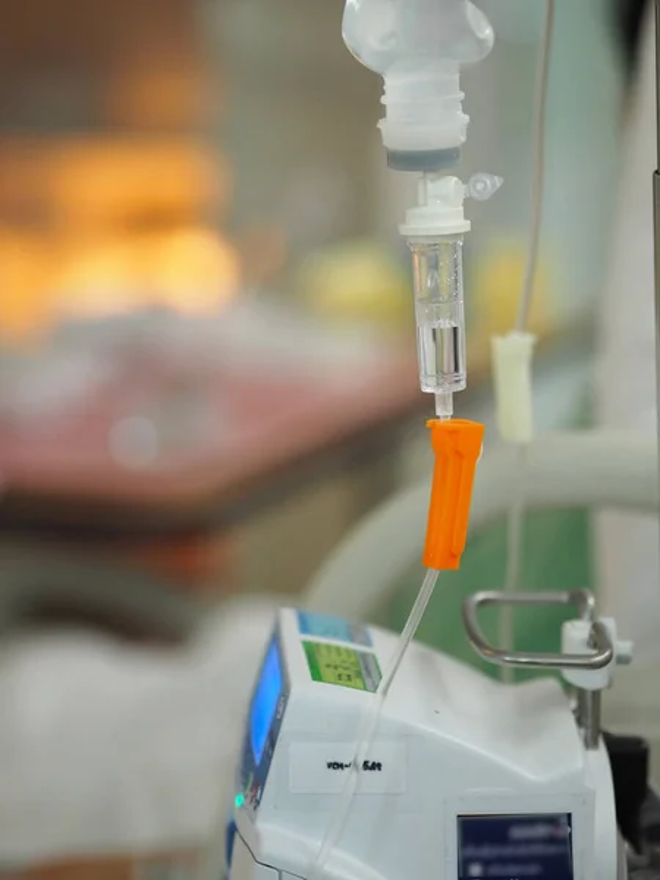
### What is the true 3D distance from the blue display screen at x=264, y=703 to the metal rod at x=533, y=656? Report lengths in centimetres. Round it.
11

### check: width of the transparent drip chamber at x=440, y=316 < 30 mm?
yes

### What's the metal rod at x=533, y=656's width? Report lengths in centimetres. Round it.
3

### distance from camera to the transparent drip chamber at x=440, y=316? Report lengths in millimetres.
621

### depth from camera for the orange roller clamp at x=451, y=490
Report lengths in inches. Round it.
24

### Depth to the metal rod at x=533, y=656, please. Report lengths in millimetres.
639

